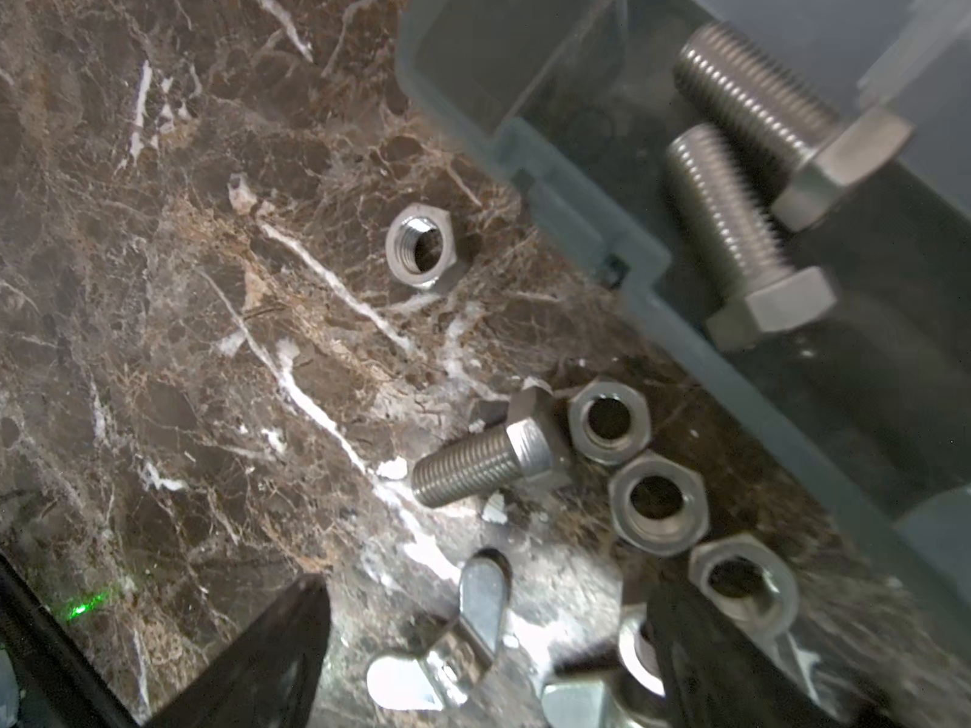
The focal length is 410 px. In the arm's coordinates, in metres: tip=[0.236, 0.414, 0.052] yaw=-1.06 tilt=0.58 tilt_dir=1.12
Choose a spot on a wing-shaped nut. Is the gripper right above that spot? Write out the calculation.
Wing-shaped nut: at (450, 636)
Where the gripper would land: (528, 529)
Offset right in the picture: about -0.021 m
Offset up in the picture: about -0.029 m
Picture right, in the arm's axes = (cos(yaw), sin(yaw)) = (cos(-1.06), sin(-1.06)) = (0.489, -0.872)
Picture up, in the arm's axes = (-sin(yaw), cos(yaw)) = (0.872, 0.489)
Move = offset right * picture right + offset up * picture up = -0.021 * (0.489, -0.872) + (-0.029) * (0.872, 0.489) = (-0.036, 0.004) m
Target = tip + move = (0.236, 0.414) + (-0.036, 0.004) = (0.200, 0.418) m
Distance to move = sqrt((-0.036)^2 + 0.004^2) = 0.036 m
Lined up (within 0.02 m)? 0.036 >= 0.02, so no
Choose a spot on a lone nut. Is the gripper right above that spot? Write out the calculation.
Lone nut: at (422, 246)
Where the gripper would land: (528, 529)
Offset right in the picture: about -0.037 m
Offset up in the picture: about 0.086 m
Picture right, in the arm's axes = (cos(yaw), sin(yaw)) = (cos(-1.06), sin(-1.06)) = (0.489, -0.872)
Picture up, in the arm's axes = (-sin(yaw), cos(yaw)) = (0.872, 0.489)
Move = offset right * picture right + offset up * picture up = -0.037 * (0.489, -0.872) + 0.086 * (0.872, 0.489) = (0.057, 0.074) m
Target = tip + move = (0.236, 0.414) + (0.057, 0.074) = (0.293, 0.488) m
Distance to move = sqrt(0.057^2 + 0.074^2) = 0.093 m
Lined up (within 0.02 m)? 0.093 >= 0.02, so no
